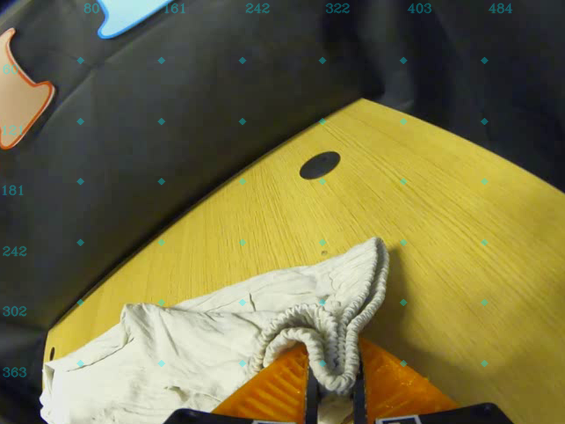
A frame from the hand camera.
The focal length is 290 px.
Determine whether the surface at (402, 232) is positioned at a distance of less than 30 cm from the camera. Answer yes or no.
yes

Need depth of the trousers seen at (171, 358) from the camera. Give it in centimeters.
21.1

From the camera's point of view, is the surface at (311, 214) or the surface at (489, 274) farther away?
surface at (311, 214)

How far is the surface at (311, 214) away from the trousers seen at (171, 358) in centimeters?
21.2

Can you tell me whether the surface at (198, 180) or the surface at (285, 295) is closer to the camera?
surface at (285, 295)

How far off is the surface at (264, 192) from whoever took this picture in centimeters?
36.9

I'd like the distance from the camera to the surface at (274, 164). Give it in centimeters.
41.9

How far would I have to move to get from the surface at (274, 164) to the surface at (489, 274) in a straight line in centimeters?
33.8

